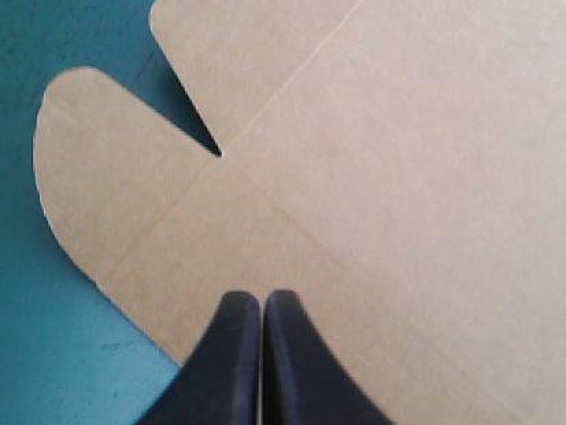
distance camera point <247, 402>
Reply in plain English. The z-distance from the camera to point <247, 402> is 8.7 centimetres.
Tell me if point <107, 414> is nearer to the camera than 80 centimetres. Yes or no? Yes
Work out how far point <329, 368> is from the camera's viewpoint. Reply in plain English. Point <329, 368> sits 9.4 centimetres from the camera.
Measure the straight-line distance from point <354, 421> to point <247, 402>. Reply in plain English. Measured in 3D, the distance from point <354, 421> to point <247, 402> is 1.4 centimetres.
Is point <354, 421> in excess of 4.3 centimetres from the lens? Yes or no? Yes
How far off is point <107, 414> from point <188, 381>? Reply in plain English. Going straight from point <188, 381> to point <107, 414> covers 28.5 centimetres.
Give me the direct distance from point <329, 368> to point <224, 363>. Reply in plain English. Point <329, 368> and point <224, 363> sit about 1.4 centimetres from each other.
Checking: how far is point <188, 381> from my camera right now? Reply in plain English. The camera sees point <188, 381> at a depth of 8.9 centimetres.
